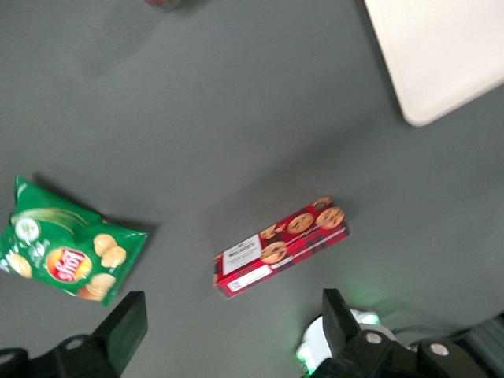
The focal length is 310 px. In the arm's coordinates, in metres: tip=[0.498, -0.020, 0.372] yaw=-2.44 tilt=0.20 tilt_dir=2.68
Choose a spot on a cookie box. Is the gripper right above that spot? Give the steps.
Cookie box: pixel (282, 246)
Going straight down, the gripper lands at: (227, 150)
Gap right in the picture ≈ 0.081 m
Gap up in the picture ≈ -0.143 m
Picture right, in the arm's axes = (cos(yaw), sin(yaw)) = (cos(-2.44), sin(-2.44)) = (-0.764, -0.645)
Picture up, in the arm's axes = (-sin(yaw), cos(yaw)) = (0.645, -0.764)
Move = gap right × picture right + gap up × picture up = 0.081 × (-0.764, -0.645) + (-0.143) × (0.645, -0.764) = (-0.154, 0.057) m
Goal = tip + move = (0.498, -0.020) + (-0.154, 0.057) = (0.344, 0.037) m
Distance to move = √((-0.154)² + 0.057²) = 0.164 m
Lined up (within 0.02 m)? 0.164 ≥ 0.02, so no
